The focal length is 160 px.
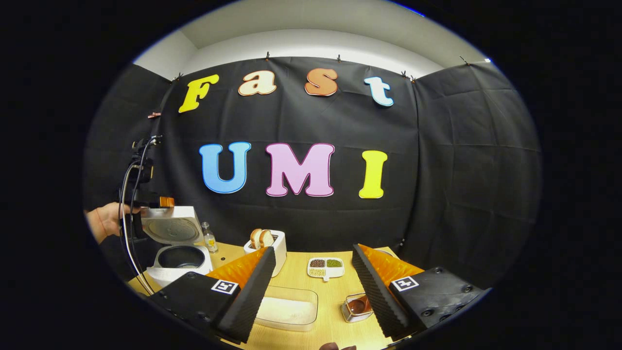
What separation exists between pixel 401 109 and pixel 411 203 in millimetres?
724

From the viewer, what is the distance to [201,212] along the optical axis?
29.47 inches

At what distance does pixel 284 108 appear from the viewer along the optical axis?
775mm

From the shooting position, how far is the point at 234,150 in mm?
775

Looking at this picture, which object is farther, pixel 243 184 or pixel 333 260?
pixel 243 184

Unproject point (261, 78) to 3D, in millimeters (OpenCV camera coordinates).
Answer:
(-320, -712, 756)

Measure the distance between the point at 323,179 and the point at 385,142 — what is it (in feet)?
1.48

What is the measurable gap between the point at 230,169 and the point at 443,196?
1258mm

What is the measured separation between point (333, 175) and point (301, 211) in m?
0.28

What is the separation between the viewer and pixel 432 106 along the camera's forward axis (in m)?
0.71

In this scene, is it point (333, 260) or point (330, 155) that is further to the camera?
point (330, 155)

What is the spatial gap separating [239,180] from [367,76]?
1118 millimetres

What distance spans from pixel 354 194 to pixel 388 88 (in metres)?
0.85

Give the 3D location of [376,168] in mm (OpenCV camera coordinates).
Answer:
(371, -64, 838)

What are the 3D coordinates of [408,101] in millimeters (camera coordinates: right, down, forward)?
(701, -628, 828)

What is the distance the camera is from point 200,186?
0.74 metres

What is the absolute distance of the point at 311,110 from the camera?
791 millimetres

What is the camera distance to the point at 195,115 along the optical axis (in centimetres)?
67.4

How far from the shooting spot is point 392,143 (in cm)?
83.8

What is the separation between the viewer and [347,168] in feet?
2.70

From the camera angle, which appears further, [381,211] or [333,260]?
[381,211]
